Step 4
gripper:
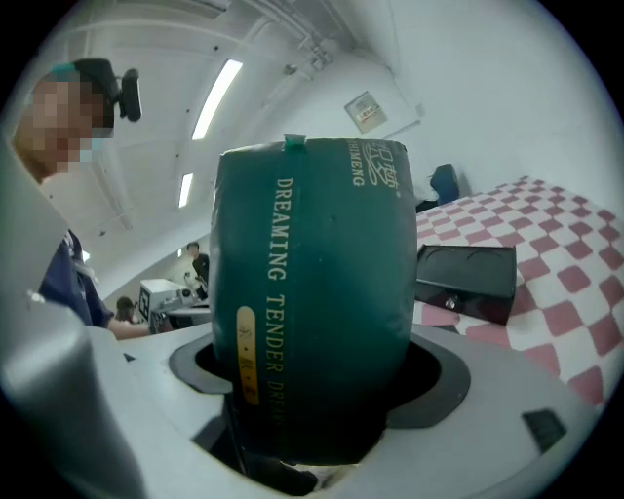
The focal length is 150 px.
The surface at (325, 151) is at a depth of 77 millimetres.
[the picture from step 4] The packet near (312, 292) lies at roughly 69 millimetres from the camera.
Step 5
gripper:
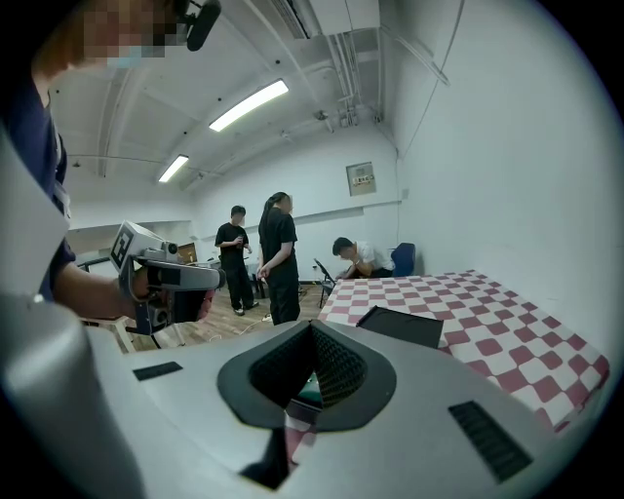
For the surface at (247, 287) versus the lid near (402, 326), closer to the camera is the lid near (402, 326).
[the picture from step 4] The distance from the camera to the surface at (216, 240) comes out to 77 millimetres.
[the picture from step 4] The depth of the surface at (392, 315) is 68 millimetres.
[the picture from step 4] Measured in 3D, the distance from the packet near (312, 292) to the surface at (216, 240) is 61 millimetres.
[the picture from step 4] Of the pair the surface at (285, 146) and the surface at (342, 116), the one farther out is the surface at (342, 116).
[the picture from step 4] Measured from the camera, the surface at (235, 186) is 79 millimetres away.
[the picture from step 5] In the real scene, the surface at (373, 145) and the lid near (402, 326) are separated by 2889 millimetres, point to point.
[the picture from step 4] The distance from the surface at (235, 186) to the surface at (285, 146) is 39 millimetres.
